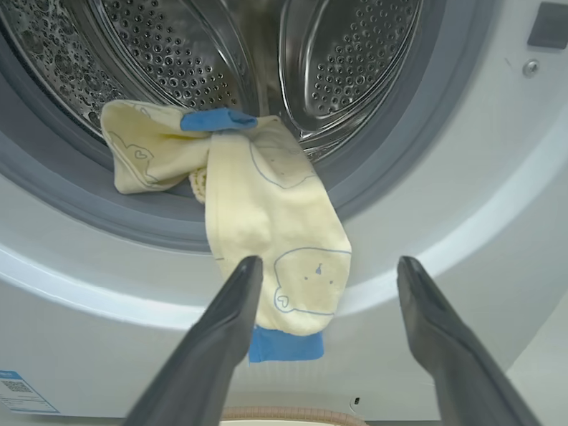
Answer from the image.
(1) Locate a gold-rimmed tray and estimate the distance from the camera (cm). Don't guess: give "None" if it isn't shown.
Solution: None
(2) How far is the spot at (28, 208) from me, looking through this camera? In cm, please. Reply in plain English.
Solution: The spot at (28, 208) sits about 26.3 cm away.
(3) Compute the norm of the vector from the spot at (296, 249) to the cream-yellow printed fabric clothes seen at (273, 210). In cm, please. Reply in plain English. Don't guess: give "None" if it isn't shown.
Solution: Straight line: 3.2 cm.
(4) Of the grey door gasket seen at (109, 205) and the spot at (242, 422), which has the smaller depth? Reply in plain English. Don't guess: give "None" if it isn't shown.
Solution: Looks like the grey door gasket seen at (109, 205).
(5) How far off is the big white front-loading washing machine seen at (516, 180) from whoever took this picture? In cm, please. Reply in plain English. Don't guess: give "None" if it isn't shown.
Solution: Roughly 21.0 cm from the viewpoint.
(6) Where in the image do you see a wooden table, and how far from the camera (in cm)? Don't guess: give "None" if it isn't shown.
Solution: None
